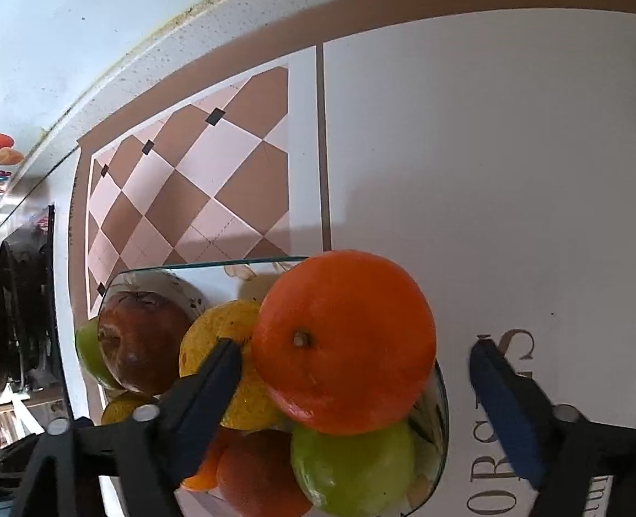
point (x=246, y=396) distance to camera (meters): 0.128
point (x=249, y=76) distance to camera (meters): 0.211
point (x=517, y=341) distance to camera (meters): 0.137
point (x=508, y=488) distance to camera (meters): 0.132
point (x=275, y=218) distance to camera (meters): 0.197
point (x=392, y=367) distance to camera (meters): 0.090
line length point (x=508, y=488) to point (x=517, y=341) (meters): 0.088
